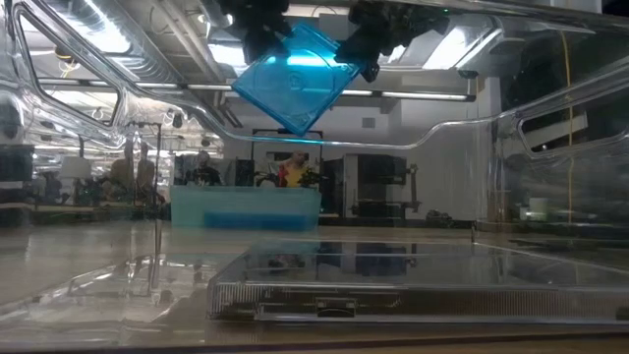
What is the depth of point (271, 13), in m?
0.501
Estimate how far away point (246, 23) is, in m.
0.552
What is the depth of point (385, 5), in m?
0.480
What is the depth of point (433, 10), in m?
0.549
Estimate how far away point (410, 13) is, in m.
0.535
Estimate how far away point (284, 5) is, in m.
0.578
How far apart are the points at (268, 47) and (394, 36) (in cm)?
20.8
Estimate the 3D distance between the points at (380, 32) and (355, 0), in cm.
9.8
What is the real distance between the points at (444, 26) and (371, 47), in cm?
15.3
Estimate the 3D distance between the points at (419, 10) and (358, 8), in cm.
10.2
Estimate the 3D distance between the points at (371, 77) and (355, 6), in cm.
12.2
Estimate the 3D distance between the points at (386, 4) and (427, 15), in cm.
10.9
